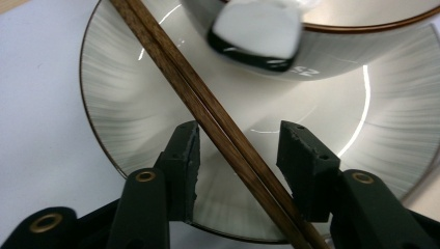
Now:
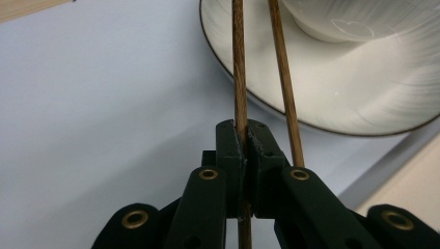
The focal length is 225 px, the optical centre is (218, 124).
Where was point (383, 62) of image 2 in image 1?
[348, 92]
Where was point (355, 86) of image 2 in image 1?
hidden
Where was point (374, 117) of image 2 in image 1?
hidden
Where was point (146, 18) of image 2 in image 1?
[45, 54]
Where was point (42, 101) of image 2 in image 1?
out of view
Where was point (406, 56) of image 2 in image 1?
[378, 81]
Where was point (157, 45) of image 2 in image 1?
[56, 93]
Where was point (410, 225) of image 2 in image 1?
on the gripper
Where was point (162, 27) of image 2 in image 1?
[64, 66]
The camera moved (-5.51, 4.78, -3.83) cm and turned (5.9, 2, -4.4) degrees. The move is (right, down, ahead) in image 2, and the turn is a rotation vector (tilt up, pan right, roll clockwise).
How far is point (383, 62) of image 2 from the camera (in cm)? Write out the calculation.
Same point in image 1: (348, 92)
Lens distortion: small
Corrected for the turn = (348, 92) rotated by (-5.9, -2, 4.4) degrees = (338, 125)
Parallax in y = 125 − 62 = 63 px
Pixels from centre = 125 − 124 = 1 px
Depth = (focal length × move down − pixels from centre × move ahead) ÷ parallax = (225 × 4.78 − 1 × (-3.83)) ÷ 63 = (1075.5 − (-3.83)) ÷ 63 = 1079.33 ÷ 63 = 17.1 cm
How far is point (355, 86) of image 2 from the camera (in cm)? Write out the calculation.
Same point in image 1: hidden, so can't triangulate
Depth ≈ 16.3 cm
